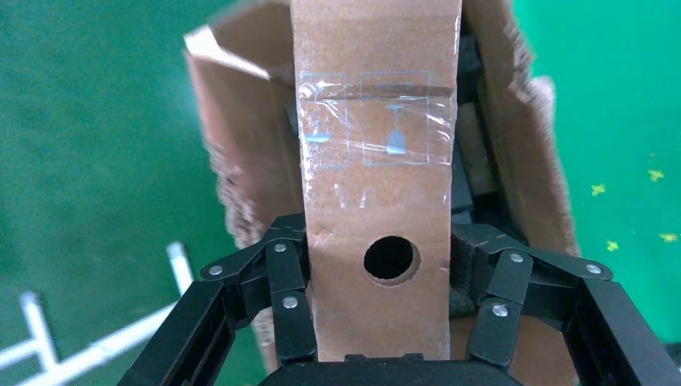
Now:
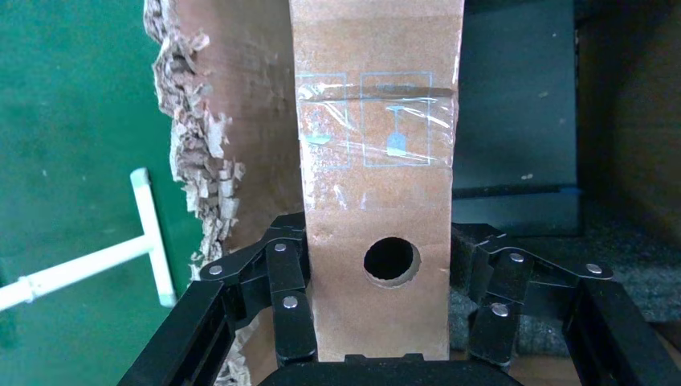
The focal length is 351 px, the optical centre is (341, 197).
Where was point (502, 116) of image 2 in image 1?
hidden
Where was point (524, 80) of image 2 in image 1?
hidden
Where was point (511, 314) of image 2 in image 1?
on the gripper
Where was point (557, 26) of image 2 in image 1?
hidden
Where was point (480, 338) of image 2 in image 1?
on the gripper
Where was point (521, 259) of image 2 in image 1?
on the gripper
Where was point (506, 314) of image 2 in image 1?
on the gripper
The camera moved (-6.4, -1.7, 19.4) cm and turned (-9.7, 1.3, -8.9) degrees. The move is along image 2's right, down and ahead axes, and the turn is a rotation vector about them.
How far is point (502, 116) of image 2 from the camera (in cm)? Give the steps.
In image 1: hidden, so can't triangulate
Depth by eye ≈ 35.7 cm
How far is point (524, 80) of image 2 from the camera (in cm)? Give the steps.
In image 1: hidden, so can't triangulate
Depth by eye ≈ 34.4 cm
